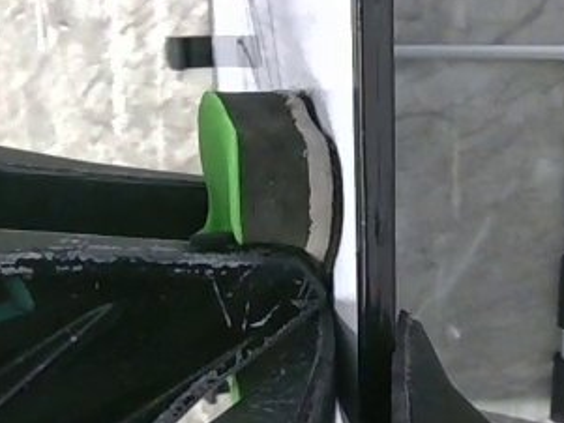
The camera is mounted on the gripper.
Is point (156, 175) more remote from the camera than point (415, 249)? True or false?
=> False.
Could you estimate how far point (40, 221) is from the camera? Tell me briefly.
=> The photo places point (40, 221) at a depth of 0.153 m.
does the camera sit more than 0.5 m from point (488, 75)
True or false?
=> False.
